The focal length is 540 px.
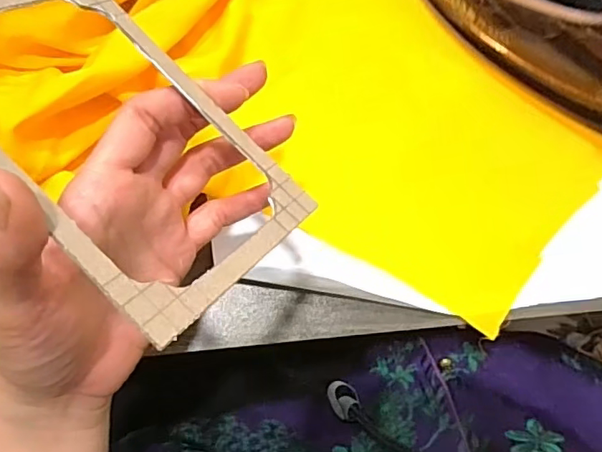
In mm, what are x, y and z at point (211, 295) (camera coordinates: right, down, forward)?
(-29, 22, 168)

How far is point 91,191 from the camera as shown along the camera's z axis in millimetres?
207

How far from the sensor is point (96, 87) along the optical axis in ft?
1.088

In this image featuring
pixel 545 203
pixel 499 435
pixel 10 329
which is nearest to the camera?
pixel 10 329

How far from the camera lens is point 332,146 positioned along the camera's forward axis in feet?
1.194

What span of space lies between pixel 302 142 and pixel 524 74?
0.143 m

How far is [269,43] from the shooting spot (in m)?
0.365

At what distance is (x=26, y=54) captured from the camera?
31.5 cm

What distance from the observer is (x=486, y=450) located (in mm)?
328

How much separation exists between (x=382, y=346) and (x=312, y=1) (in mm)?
244

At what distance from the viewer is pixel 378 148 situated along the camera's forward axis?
0.367m

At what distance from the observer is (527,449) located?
30.4cm

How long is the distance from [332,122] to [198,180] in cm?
13.4

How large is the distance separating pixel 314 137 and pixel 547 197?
15.1 cm

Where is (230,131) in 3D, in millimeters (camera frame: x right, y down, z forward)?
(-30, -38, 218)

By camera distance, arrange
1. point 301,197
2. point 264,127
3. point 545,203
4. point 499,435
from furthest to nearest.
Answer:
point 545,203
point 499,435
point 264,127
point 301,197

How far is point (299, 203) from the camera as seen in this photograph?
217 mm

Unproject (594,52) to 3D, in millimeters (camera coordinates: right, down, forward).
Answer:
(163, -97, 335)

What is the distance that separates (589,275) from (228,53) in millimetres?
268

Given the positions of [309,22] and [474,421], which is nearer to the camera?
[474,421]

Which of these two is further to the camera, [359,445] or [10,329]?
[359,445]

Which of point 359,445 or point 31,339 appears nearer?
point 31,339

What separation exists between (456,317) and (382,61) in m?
0.173
